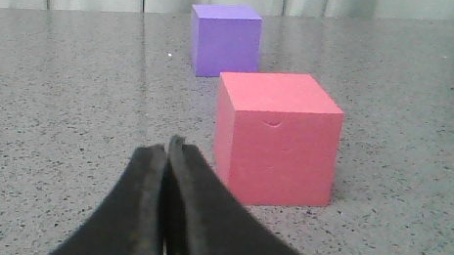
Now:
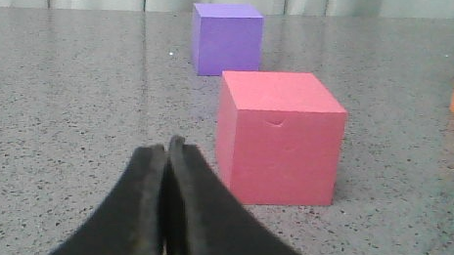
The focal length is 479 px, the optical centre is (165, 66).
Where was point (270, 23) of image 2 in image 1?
[269, 24]
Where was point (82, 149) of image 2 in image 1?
[81, 150]
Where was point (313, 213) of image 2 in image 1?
[310, 213]
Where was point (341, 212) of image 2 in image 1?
[339, 212]
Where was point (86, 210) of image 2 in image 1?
[85, 211]
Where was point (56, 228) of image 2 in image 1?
[54, 228]
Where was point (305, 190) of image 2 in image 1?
[303, 190]
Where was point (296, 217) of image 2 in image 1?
[294, 217]
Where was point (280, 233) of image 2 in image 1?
[277, 234]
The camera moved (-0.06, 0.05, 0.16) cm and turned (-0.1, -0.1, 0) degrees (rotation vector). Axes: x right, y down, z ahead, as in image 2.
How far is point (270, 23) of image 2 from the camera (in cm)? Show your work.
In image 1: (269, 24)
Lens distortion: small
With the camera's turn undone = (269, 24) rotated by (0.1, 0.1, 0) degrees = (270, 23)
Disparity in x = 270 − 270 = 0 px, too small to triangulate
Depth ≈ 68.0 cm
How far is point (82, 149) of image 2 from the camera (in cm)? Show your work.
In image 1: (81, 150)
Lens distortion: small
With the camera's turn undone = (81, 150) rotated by (0.1, 0.1, 0) degrees = (82, 149)
Disparity in x = 82 − 82 = 0 px, too small to triangulate
Depth ≈ 32.7 cm
